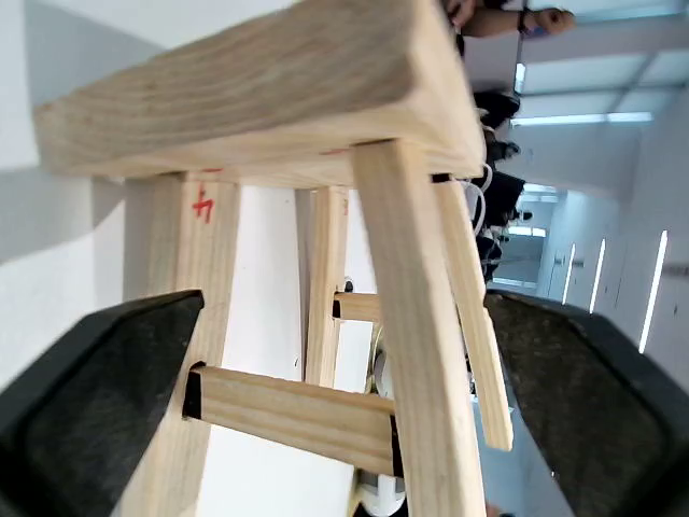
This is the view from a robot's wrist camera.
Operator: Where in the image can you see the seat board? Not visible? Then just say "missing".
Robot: [259, 87]
